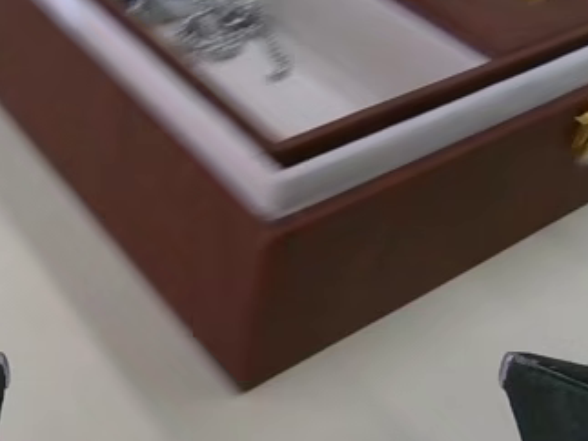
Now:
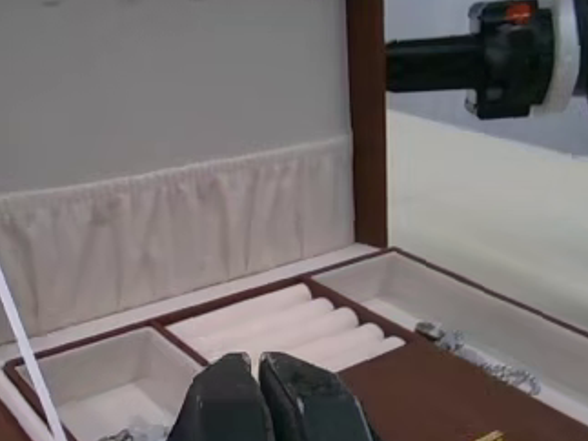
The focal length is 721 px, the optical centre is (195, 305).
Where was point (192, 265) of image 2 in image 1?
out of view
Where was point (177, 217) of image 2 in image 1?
out of view
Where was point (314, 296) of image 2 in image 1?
out of view
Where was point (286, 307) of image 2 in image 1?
out of view
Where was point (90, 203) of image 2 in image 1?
out of view
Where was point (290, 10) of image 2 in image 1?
out of view
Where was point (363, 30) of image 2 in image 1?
out of view
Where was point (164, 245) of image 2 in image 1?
out of view
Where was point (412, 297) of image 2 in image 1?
out of view
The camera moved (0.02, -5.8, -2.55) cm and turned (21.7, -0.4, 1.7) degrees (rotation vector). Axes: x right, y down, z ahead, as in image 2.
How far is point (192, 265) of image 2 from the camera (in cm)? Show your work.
Same point in image 1: out of view, so can't triangulate
Estimated depth ≈ 33.0 cm
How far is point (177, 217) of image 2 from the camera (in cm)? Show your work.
Same point in image 1: out of view, so can't triangulate
Estimated depth ≈ 32.1 cm
